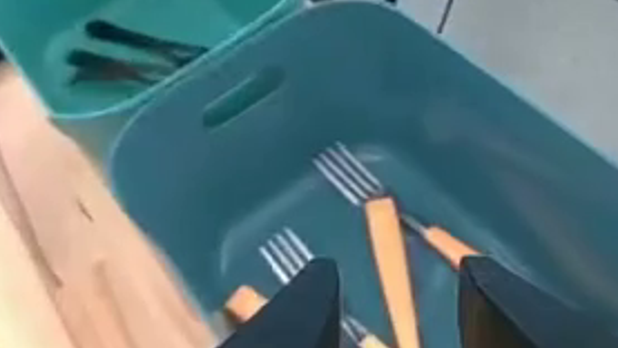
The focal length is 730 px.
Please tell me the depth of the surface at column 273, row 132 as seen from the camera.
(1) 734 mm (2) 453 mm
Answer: (2)
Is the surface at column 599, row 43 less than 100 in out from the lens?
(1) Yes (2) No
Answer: (1)
